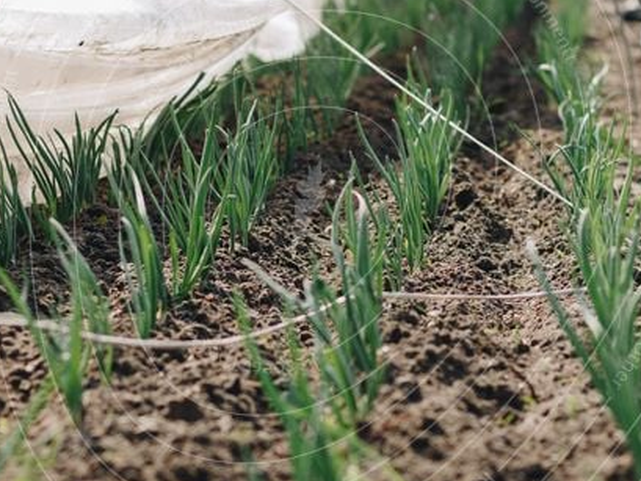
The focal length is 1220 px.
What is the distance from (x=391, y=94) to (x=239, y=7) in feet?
3.90

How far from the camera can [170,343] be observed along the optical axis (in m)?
2.62

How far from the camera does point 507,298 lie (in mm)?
3086

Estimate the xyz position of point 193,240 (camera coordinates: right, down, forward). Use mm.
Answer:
(-301, 0, 2895)

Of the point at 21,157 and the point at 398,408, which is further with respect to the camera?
the point at 21,157

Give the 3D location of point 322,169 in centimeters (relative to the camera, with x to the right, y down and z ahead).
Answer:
(0, -23, 391)

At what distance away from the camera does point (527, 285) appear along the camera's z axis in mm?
3228

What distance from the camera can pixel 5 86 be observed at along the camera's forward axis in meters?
3.35

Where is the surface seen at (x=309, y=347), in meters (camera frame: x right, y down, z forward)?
(-0.03, 0.25, 2.87)

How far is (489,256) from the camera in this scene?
3.37 m

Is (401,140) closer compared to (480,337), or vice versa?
(480,337)

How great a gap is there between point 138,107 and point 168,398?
1.42 meters

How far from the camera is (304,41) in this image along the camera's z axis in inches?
177

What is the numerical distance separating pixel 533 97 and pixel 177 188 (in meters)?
1.65

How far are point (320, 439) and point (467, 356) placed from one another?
0.74m

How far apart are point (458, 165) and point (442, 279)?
0.88 metres

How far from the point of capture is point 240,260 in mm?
3072

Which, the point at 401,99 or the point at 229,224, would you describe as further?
the point at 401,99

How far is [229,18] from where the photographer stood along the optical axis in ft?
11.5

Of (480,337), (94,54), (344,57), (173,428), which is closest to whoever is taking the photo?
(173,428)

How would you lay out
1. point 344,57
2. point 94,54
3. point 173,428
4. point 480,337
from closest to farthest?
point 173,428 < point 480,337 < point 94,54 < point 344,57

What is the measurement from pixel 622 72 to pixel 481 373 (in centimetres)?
277

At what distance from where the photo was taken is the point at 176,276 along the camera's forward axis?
9.59 ft
